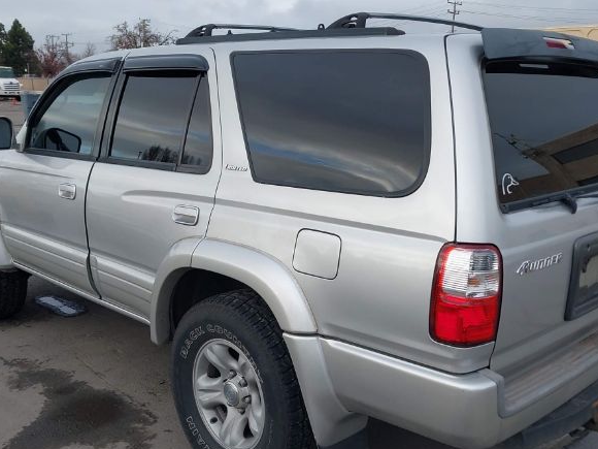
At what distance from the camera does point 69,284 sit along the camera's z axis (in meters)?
3.93

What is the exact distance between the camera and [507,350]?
2210 millimetres

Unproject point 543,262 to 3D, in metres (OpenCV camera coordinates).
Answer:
(0.85, 0.13, 2.23)

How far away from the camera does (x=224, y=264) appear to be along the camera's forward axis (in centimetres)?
264

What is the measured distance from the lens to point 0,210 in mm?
4404

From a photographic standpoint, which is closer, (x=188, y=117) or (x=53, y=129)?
(x=188, y=117)

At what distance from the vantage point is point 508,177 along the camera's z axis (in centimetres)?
223

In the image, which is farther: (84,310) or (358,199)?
(84,310)

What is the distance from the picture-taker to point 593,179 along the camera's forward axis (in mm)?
2645

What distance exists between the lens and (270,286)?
246 centimetres

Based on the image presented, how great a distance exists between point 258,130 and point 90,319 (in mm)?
2831

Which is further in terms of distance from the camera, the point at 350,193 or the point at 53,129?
the point at 53,129

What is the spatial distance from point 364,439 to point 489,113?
4.43 feet

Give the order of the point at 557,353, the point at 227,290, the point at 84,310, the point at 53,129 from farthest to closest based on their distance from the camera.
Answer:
the point at 84,310 → the point at 53,129 → the point at 227,290 → the point at 557,353

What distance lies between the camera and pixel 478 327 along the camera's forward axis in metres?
2.07

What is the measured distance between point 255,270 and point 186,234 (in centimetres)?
55

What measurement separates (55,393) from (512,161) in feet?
9.50

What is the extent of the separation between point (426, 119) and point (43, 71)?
76.1 metres

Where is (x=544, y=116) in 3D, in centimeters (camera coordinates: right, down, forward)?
(95, -42, 250)

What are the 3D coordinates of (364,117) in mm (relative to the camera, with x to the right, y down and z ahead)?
(244, -397, 2410)

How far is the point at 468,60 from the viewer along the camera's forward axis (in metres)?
2.21

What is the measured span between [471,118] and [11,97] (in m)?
47.4

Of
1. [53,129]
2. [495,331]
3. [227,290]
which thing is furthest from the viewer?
[53,129]
